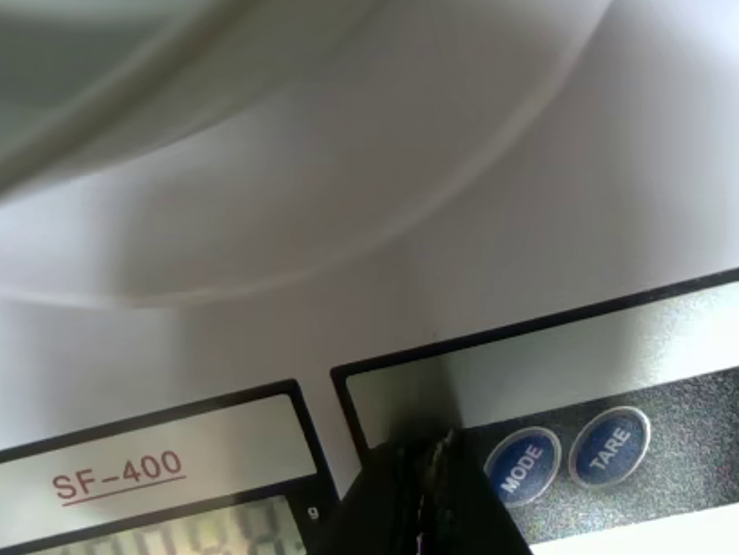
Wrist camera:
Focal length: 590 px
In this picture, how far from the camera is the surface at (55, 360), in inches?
Maybe 3.8 inches.
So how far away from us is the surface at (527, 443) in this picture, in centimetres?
Roughly 9.2 centimetres.
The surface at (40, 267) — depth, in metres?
0.087 metres or so.
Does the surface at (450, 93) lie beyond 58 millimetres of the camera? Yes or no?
Yes.
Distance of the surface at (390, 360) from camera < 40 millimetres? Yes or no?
No.
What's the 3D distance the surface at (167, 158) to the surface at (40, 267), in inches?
About 1.0 inches apart.
